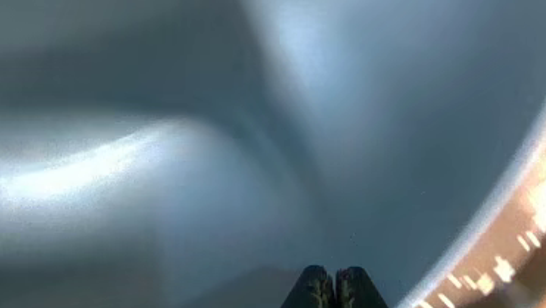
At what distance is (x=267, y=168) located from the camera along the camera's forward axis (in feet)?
0.466

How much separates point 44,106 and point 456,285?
16.3 centimetres

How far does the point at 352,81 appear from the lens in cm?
14.2

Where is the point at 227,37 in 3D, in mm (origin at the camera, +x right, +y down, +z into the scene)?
(-12, -31, 127)

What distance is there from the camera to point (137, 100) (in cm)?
12.7

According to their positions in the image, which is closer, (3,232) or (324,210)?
(3,232)

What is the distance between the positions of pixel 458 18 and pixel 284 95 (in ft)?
0.189

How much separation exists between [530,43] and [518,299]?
117 millimetres

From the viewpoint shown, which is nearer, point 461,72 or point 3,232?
point 3,232

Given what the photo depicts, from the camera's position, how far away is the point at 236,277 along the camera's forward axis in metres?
0.138

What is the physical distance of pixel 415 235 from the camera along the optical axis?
14.4cm

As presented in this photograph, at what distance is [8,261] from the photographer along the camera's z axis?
4.88 inches

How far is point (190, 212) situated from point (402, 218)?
6.3 cm

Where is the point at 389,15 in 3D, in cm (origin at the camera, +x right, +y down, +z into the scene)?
(3.4, -4.1, 13.5)

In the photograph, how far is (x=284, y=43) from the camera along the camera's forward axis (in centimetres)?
13.3

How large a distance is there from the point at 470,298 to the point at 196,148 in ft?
0.456

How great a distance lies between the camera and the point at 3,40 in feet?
0.359

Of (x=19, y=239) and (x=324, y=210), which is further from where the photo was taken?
(x=324, y=210)

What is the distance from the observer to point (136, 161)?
13.1 centimetres

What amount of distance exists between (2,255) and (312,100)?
8.8 cm

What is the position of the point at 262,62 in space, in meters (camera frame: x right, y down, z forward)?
(-0.003, -0.026, 0.134)
